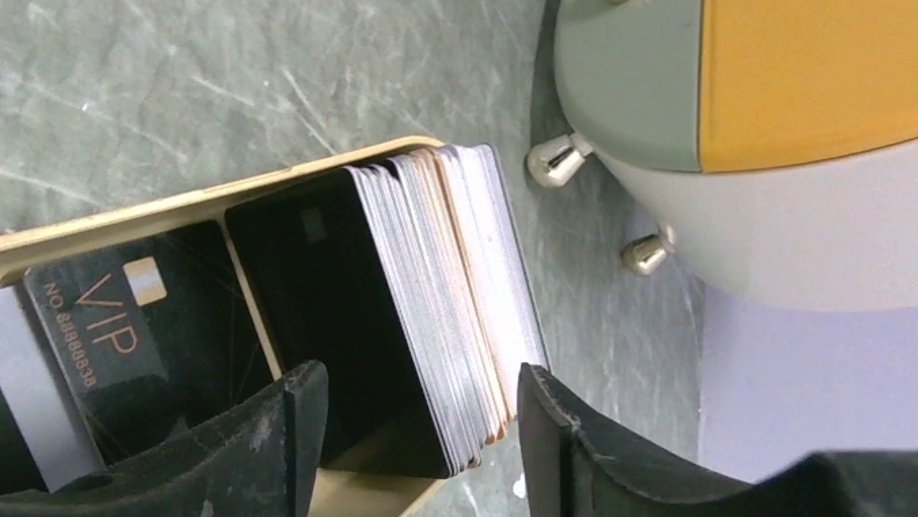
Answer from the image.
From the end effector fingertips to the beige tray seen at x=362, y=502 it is 5.1 centimeters.
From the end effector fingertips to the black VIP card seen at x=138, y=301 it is 7.4 centimeters.
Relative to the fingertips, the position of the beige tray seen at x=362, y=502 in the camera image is lower.
